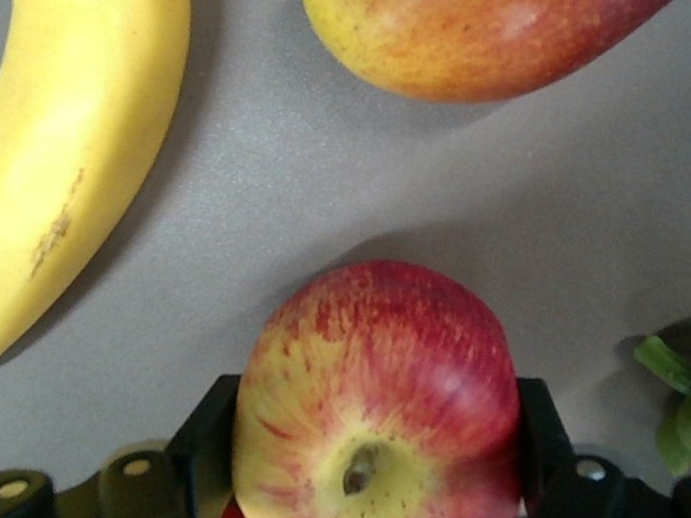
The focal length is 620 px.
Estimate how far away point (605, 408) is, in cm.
19.3
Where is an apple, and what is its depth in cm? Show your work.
Location: (379, 408)
Endpoints: (237, 414), (519, 414)
Size in the image = 519 - 237 = 282 px
Actual size: about 6.1 cm
Distance from the camera = focal length * actual size / size in the image = 620 * 6.1 / 282 = 13.4 cm
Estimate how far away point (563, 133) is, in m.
0.176
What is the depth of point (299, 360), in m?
0.131
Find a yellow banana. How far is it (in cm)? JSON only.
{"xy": [71, 131], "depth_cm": 14.5}
